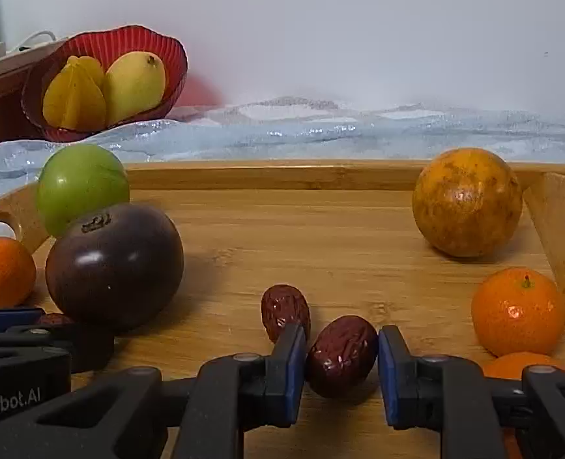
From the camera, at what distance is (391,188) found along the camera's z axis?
0.29 metres

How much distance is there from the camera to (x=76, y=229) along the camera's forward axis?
205mm

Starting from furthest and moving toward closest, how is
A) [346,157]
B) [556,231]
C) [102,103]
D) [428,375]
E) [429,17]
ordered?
1. [429,17]
2. [102,103]
3. [346,157]
4. [556,231]
5. [428,375]

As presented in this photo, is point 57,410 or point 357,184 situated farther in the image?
point 357,184

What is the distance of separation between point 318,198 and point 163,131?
211 mm

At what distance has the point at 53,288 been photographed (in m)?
0.20

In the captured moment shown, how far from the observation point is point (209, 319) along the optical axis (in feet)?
0.69

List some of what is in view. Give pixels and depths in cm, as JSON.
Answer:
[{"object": "tray", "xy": [347, 220], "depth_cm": 27.0}]

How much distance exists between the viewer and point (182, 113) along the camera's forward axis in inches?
24.33

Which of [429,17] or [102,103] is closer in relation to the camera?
[102,103]

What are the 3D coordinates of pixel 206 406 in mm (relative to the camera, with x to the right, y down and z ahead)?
(-14, 30, 79)

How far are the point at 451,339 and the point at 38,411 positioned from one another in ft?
0.51

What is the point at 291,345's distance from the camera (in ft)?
0.39

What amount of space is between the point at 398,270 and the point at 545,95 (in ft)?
1.64

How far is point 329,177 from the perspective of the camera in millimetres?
303

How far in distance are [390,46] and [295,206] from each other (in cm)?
40.9

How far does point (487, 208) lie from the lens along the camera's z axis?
0.653ft

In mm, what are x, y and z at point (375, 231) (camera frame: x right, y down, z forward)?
(50, 1, 257)
